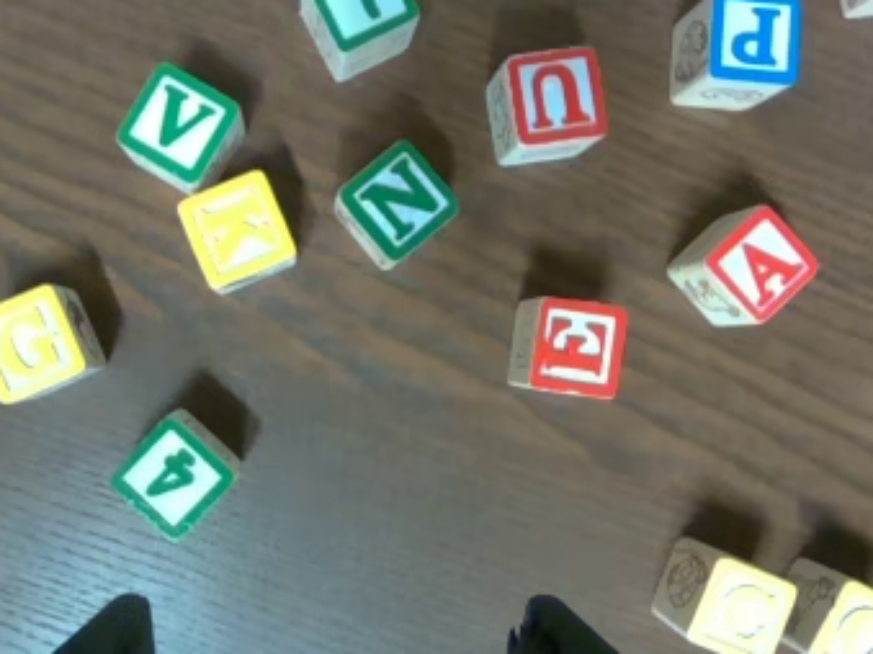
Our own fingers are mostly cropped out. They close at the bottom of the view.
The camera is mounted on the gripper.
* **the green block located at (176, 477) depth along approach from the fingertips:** 150 mm.
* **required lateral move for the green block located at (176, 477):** Left.
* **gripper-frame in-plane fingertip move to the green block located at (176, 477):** 48 mm to the left; 82 mm down.
